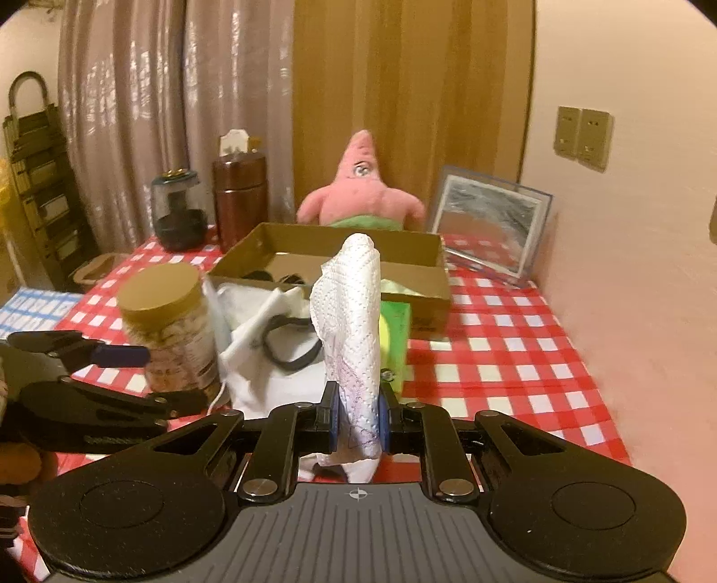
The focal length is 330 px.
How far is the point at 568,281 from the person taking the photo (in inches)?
18.05

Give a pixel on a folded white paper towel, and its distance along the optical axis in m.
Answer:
(352, 341), 0.133 m

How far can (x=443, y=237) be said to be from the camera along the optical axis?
1.988 ft

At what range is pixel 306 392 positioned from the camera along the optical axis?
24.2cm

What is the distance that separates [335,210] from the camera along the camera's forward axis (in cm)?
57.4

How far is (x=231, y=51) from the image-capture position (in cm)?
112.1

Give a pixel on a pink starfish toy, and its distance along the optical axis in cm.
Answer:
(361, 189), 56.6 cm

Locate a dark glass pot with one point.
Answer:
(177, 211)

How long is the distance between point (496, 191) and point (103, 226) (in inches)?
89.12

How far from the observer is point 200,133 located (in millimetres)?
1367

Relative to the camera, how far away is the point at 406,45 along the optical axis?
0.503 metres

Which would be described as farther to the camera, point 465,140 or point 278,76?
point 278,76

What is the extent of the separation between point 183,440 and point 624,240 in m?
0.463

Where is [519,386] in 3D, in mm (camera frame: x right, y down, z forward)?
(193, 90, 360)

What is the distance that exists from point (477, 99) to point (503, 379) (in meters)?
0.550

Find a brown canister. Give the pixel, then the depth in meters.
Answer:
(240,202), 0.571 meters

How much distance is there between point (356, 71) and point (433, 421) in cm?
68.4

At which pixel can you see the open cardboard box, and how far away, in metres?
[417,263], 0.593 metres

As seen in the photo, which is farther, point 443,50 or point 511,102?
point 511,102

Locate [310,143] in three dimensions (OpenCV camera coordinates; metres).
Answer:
(-0.099, -0.351, 0.640)

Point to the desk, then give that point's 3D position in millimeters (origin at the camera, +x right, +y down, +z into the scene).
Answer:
(516,354), at (210, 59, 406)

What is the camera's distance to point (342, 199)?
0.568 m
